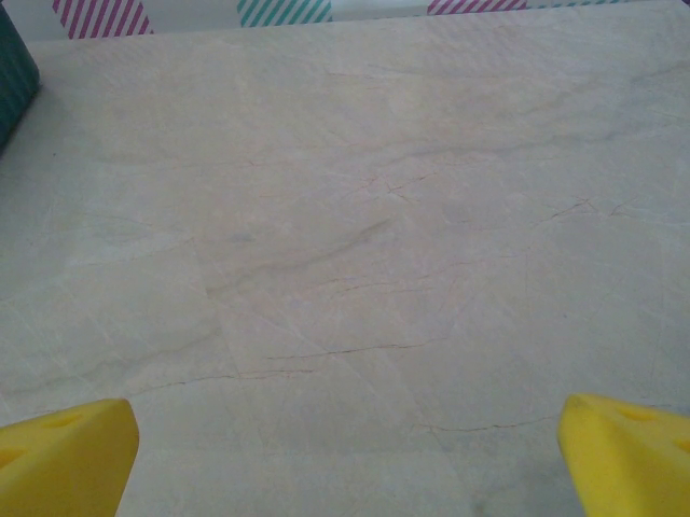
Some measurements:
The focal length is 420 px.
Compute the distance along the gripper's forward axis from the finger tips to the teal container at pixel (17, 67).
Close to 0.265 m.

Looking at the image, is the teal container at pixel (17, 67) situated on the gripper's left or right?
Left, no doubt.

